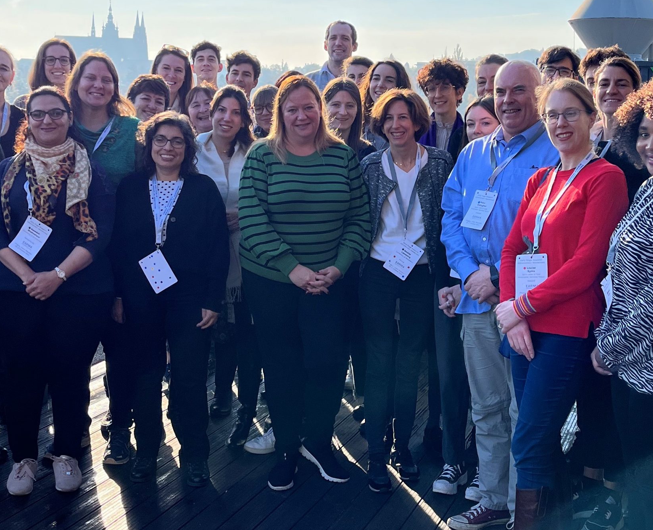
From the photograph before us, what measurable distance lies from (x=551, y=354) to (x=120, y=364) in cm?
196

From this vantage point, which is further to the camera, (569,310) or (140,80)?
(140,80)

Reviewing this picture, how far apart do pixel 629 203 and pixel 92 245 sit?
2.12m

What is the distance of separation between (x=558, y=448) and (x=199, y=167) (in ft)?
7.20

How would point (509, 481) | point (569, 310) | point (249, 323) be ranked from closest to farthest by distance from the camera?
point (569, 310)
point (509, 481)
point (249, 323)

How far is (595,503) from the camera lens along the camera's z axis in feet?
10.4

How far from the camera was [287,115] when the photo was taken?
3.34 meters

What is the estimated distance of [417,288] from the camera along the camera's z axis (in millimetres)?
3445

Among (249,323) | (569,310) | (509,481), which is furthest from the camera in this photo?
(249,323)

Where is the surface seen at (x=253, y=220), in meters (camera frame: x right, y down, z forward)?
(-0.31, -0.19, 3.33)

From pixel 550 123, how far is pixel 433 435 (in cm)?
183

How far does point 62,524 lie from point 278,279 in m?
1.34

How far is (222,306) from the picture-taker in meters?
3.78

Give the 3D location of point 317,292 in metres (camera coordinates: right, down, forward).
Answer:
(-0.04, 0.12, 3.32)

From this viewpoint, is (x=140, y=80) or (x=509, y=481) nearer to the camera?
(x=509, y=481)

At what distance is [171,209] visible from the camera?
3402 mm

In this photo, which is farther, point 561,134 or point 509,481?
point 509,481

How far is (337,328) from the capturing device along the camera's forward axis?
3.44 metres

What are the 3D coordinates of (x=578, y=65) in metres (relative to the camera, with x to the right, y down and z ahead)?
(1.27, -1.01, 3.99)

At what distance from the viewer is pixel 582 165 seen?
2554 millimetres

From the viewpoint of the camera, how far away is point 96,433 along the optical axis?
4.14 meters

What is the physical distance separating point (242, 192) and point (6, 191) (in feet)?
3.26

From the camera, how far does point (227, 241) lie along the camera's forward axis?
11.6 ft
